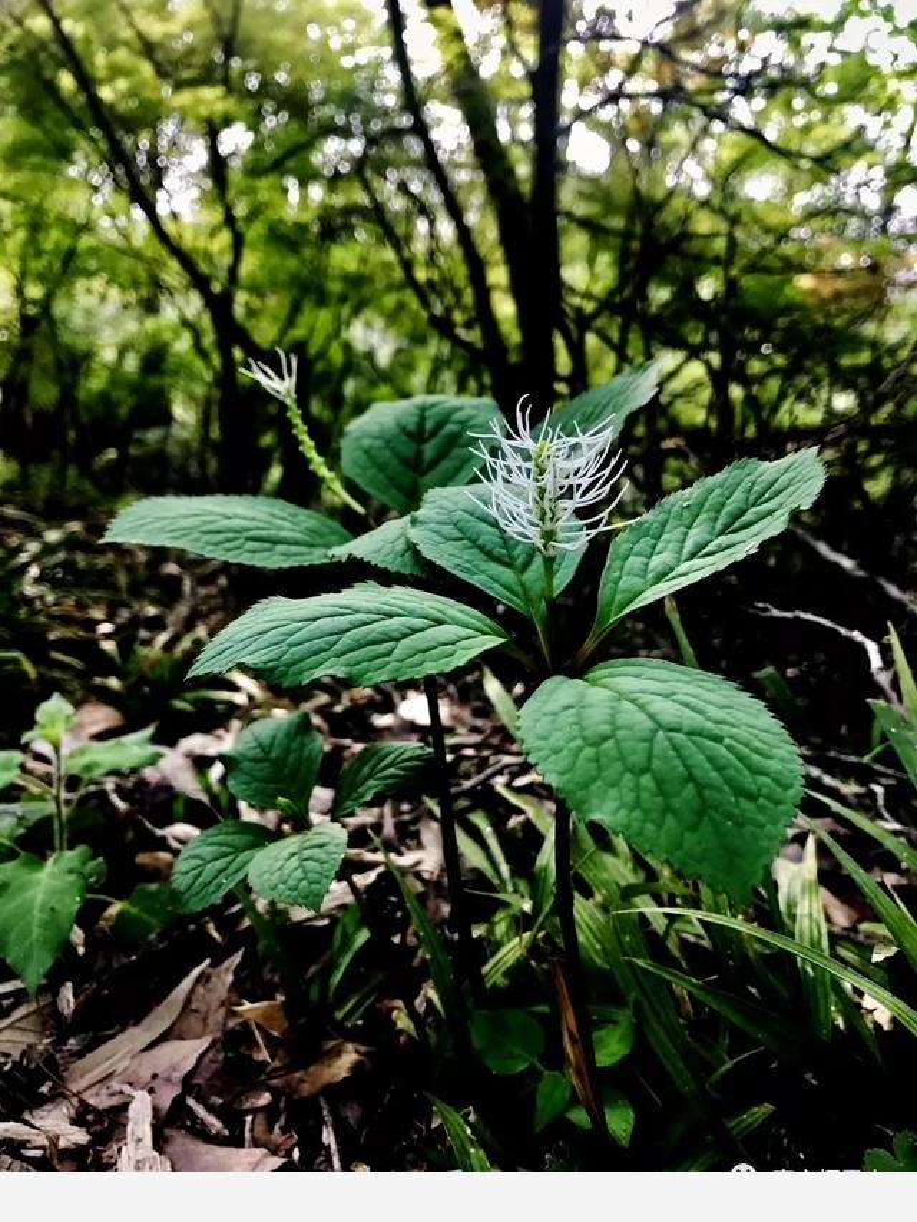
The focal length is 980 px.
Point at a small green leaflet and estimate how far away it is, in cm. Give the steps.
Pixel: (353, 636)
Edge pixels: (201, 653), (499, 628)
Size in pixels = sqrt((499 - 201)^2 + (653 - 628)^2) = 299 px
True size: about 9.1 cm
Depth = focal length * true size / size in pixels = 980 * 9.1 / 299 = 29.8 cm
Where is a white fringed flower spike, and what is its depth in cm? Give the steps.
Pixel: (549, 480)
Edge pixels: (474, 446), (611, 510)
Size in pixels = sqrt((611 - 474)^2 + (510 - 446)^2) = 151 px
True size: about 4.7 cm
Depth = focal length * true size / size in pixels = 980 * 4.7 / 151 = 30.5 cm
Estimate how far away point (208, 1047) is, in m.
0.432
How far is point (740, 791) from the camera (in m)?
0.258
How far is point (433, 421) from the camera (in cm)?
44.0
